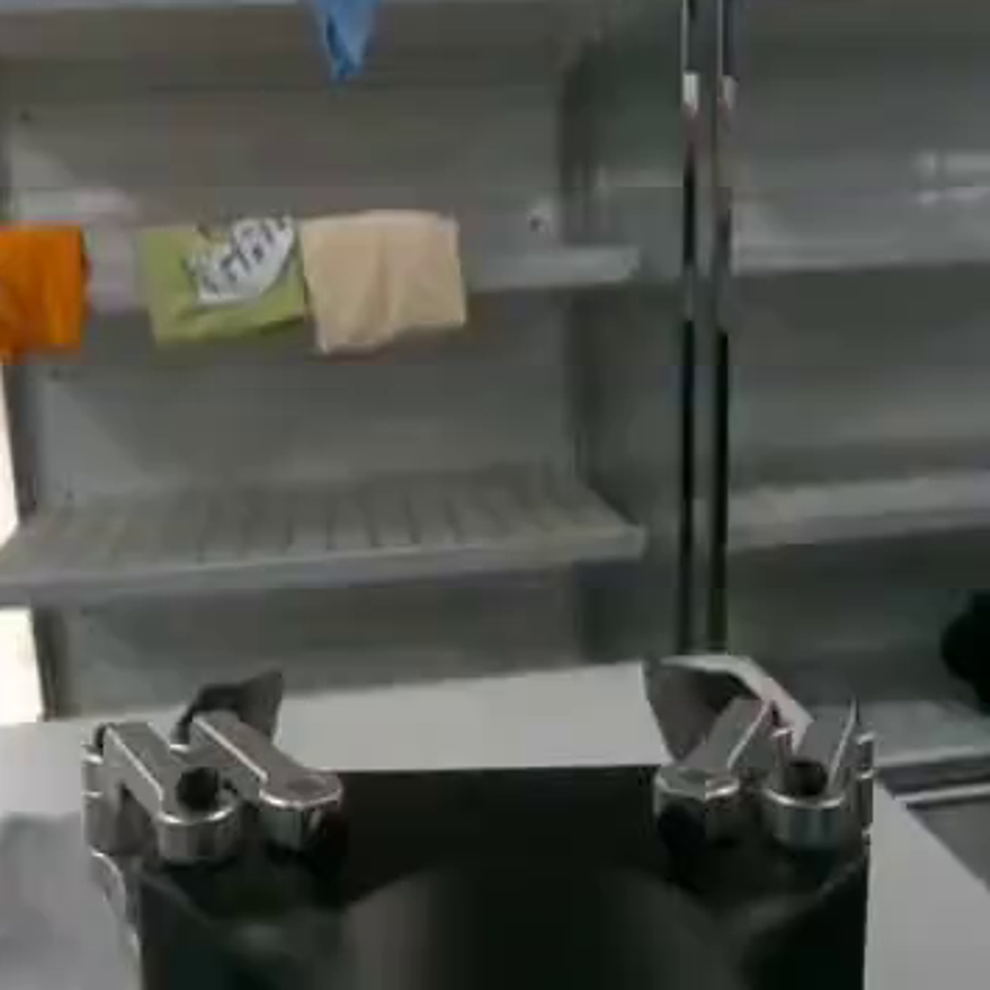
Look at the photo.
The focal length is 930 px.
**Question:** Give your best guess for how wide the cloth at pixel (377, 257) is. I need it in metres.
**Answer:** 0.187m

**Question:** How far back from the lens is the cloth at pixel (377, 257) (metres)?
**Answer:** 1.127m

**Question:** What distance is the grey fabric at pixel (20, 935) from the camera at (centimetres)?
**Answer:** 43.8cm

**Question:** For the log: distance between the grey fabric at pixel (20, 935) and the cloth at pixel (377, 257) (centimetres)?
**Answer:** 85.8cm

